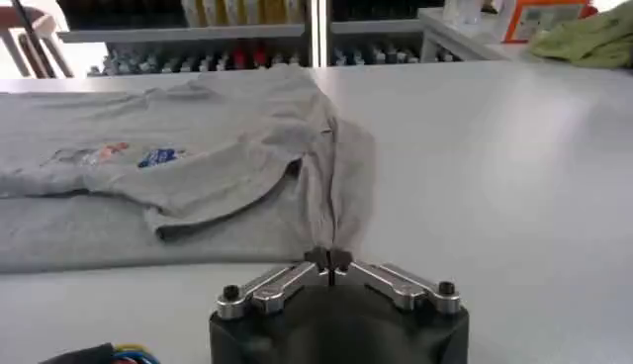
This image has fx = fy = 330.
[request] Is the spot at pixel <473, 26> more in the foreground than the spot at pixel <462, 209>?
[reply] No
[request] distance camera the spot at pixel <128, 322>
I need it in inches. A rough figure will do.
[reply] Depth: 8 in.
[request] Compute the depth of the spot at pixel <133, 52> in camera coordinates. I need it in inches. A rough figure will do.
[reply] The spot at pixel <133, 52> sits about 55 in away.
[request] Guess how far the spot at pixel <25, 224> is from the lens. I need it in inches. A rough figure will do.
[reply] I'd say 10 in.
[request] Depth of the spot at pixel <617, 209> from the viewer? I need it in inches. A rough figure will do.
[reply] Around 11 in.
[request] Along the viewing direction, how far away is the spot at pixel <276, 191>? I need it in inches. A rough figure will do.
[reply] It's 12 in away.
[request] Taking depth into account, what's the distance between the spot at pixel <276, 191> and the spot at pixel <473, 26>? I need it in inches. A rough figure will do.
[reply] That's roughly 33 in.
